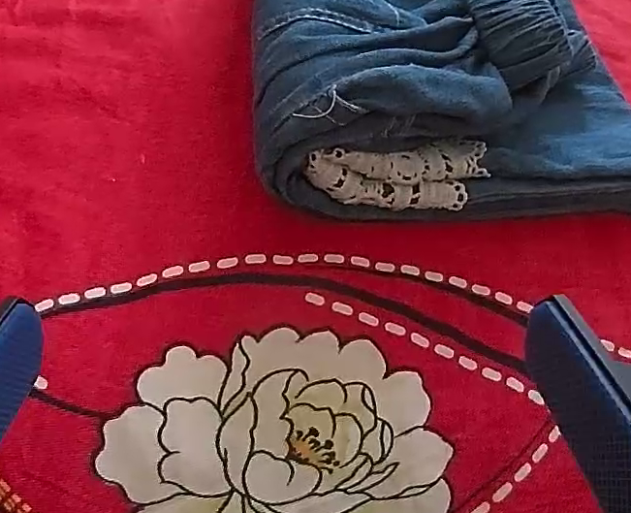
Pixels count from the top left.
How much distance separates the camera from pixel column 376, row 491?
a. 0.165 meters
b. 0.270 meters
a
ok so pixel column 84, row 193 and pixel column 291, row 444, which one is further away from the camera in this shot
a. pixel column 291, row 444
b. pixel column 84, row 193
b
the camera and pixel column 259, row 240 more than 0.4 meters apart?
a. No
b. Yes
a
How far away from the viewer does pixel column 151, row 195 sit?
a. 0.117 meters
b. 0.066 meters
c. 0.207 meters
c
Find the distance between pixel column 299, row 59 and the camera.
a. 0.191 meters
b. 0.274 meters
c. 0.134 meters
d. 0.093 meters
a
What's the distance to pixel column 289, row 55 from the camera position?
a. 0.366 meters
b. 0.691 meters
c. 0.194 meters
c
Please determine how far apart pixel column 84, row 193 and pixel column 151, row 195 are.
0.025 meters
